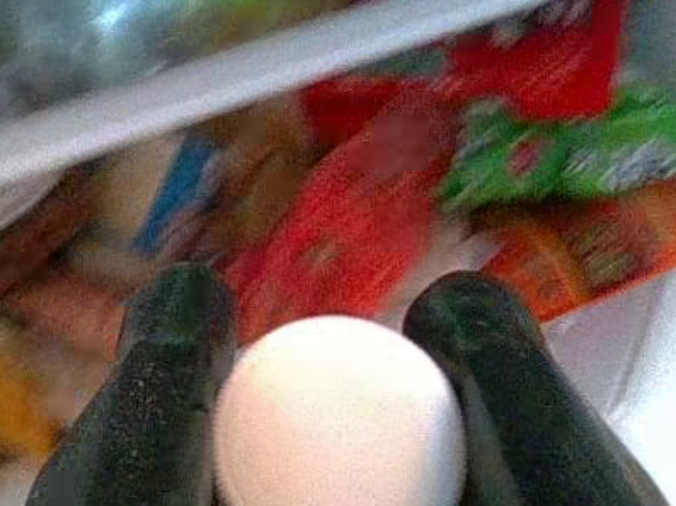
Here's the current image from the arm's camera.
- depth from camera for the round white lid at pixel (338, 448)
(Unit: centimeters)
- 7.1cm.
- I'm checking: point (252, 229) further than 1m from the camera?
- No.
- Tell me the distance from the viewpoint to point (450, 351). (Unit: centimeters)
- 8.0cm.
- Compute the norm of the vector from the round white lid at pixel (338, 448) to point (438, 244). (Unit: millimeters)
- 353mm.
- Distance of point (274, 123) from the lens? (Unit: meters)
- 0.428m.
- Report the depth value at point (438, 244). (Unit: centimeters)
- 41.9cm.
